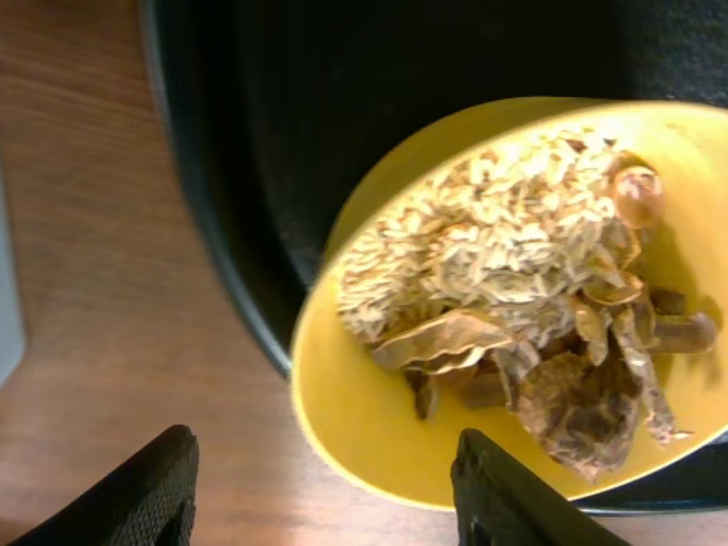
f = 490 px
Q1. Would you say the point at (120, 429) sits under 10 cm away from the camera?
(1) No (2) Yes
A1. (1) No

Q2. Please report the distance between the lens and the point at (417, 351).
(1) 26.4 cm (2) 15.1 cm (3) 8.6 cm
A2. (2) 15.1 cm

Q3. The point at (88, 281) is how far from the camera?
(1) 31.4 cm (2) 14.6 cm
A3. (2) 14.6 cm

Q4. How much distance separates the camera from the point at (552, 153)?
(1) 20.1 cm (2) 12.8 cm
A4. (2) 12.8 cm

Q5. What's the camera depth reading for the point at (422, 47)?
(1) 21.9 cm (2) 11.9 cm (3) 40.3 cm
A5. (2) 11.9 cm

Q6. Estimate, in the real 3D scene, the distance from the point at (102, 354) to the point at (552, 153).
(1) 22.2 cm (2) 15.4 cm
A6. (2) 15.4 cm

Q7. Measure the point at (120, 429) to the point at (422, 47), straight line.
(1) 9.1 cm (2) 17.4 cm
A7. (2) 17.4 cm

